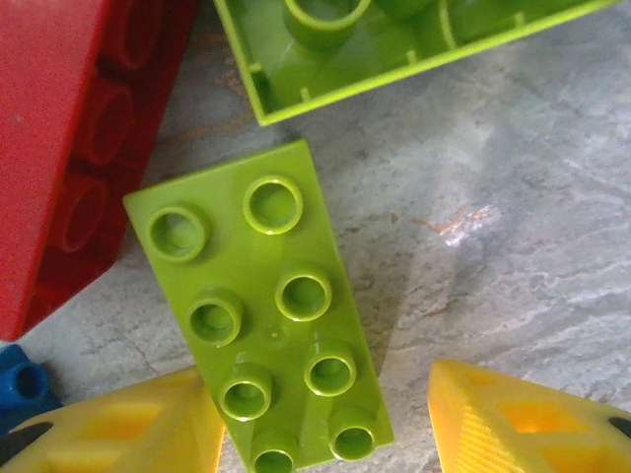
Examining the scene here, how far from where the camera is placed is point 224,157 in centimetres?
7.9

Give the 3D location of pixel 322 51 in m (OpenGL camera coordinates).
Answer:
(0.000, 0.035, -0.073)

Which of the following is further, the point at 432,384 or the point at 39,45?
the point at 432,384

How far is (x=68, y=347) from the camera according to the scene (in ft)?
0.29

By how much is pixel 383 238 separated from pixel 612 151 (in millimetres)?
53

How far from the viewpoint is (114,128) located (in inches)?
2.32

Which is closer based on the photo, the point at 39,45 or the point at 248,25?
the point at 39,45

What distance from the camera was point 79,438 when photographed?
2.38 inches

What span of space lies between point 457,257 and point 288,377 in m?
0.05

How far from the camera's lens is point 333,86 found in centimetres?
7.6

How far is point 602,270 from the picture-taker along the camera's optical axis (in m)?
0.09

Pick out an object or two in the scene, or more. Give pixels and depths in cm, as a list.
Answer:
- glossy lime brick (266, 305): 6.9 cm
- red brick (59, 148): 4.8 cm

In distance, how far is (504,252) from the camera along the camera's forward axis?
0.09 meters

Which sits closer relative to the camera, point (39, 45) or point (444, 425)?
point (39, 45)

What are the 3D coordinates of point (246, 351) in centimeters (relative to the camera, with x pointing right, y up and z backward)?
(-1.3, -2.1, -7.1)

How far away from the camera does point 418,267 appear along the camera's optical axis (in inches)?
3.49

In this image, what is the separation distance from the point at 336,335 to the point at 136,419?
40 mm

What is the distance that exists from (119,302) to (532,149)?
0.10 metres
